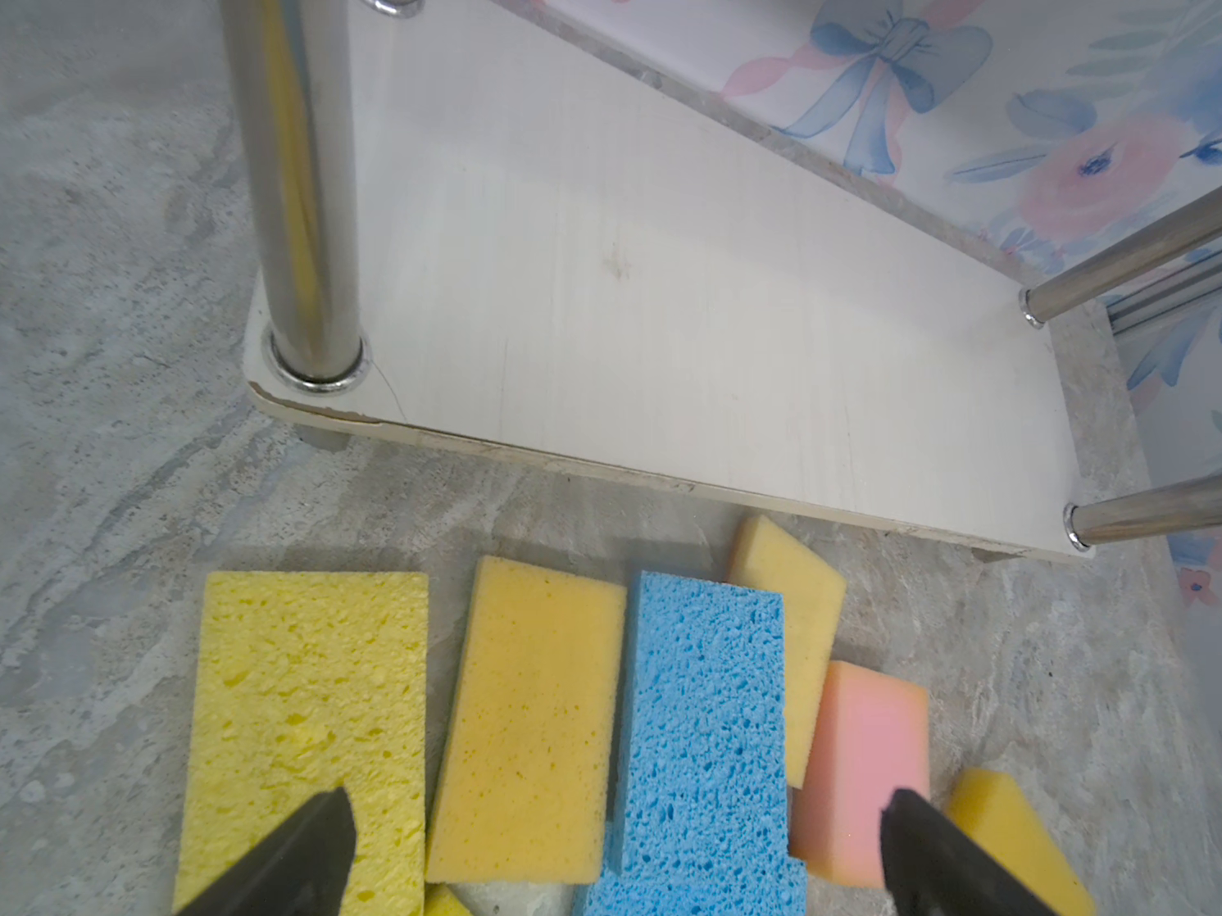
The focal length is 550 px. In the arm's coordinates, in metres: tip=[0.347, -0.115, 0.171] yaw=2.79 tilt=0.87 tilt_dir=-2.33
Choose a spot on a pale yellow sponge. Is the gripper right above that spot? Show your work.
Pale yellow sponge: pixel (308, 722)
Going straight down, the gripper lands at: (456, 752)
Offset right in the picture ≈ -0.053 m
Offset up in the picture ≈ 0.011 m
Picture right, in the arm's axes = (cos(yaw), sin(yaw)) = (cos(2.79), sin(2.79)) = (-0.939, 0.344)
Picture up, in the arm's axes = (-sin(yaw), cos(yaw)) = (-0.344, -0.939)
Move = offset right × picture right + offset up × picture up = -0.053 × (-0.939, 0.344) + 0.011 × (-0.344, -0.939) = (0.046, -0.029) m
Target = tip + move = (0.347, -0.115) + (0.046, -0.029) = (0.393, -0.144) m
Length of the move = √(0.046² + (-0.029)²) = 0.054 m
Lined up (within 0.02 m)? 0.054 ≥ 0.02, so no
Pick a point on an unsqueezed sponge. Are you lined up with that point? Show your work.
Unsqueezed sponge: pixel (701, 793)
Going straight down, the gripper lands at: (456, 752)
Offset right in the picture ≈ 0.104 m
Offset up in the picture ≈ -0.019 m
Picture right, in the arm's axes = (cos(yaw), sin(yaw)) = (cos(2.79), sin(2.79)) = (-0.939, 0.344)
Picture up, in the arm's axes = (-sin(yaw), cos(yaw)) = (-0.344, -0.939)
Move = offset right × picture right + offset up × picture up = 0.104 × (-0.939, 0.344) + (-0.019) × (-0.344, -0.939) = (-0.091, 0.054) m
Target = tip + move = (0.347, -0.115) + (-0.091, 0.054) = (0.256, -0.061) m
Length of the move = √((-0.091)² + 0.054²) = 0.106 m
Lined up (within 0.02 m)? 0.106 ≥ 0.02, so no
